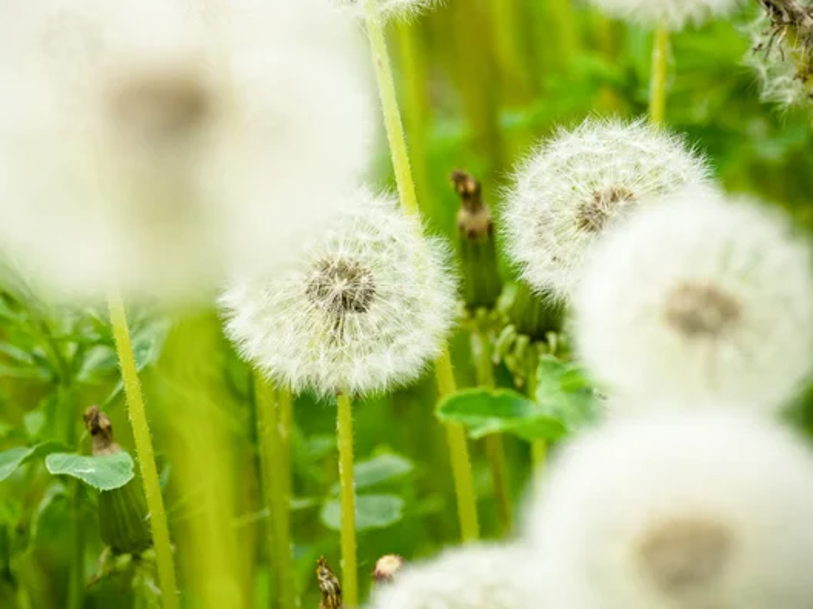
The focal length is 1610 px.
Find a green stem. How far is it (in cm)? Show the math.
Pixel: (493, 439)
Endpoints: (478, 328), (507, 531)
Span in the image = √((507 − 478)² + (531 − 328)²) = 205 px
Real span ≈ 4.7 cm
Distance = focal length × real span ÷ span in the image = 1610 × 4.7 ÷ 205 = 36.9 cm
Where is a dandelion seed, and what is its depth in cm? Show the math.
Pixel: (348, 305)
Endpoints: (244, 354), (447, 259)
Span in the image = √((447 − 244)² + (354 − 259)²) = 224 px
Real span ≈ 4.4 cm
Distance = focal length × real span ÷ span in the image = 1610 × 4.4 ÷ 224 = 31.6 cm
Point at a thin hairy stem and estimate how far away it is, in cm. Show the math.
Pixel: (347, 502)
Endpoints: (342, 394), (350, 608)
Span in the image = √((350 − 342)² + (608 − 394)²) = 214 px
Real span ≈ 4.2 cm
Distance = focal length × real span ÷ span in the image = 1610 × 4.2 ÷ 214 = 31.6 cm
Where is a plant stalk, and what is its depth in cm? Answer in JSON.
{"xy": [413, 209], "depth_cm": 30.8}
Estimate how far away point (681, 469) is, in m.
0.23
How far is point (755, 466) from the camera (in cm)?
22.3
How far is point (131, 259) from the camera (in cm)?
26.4
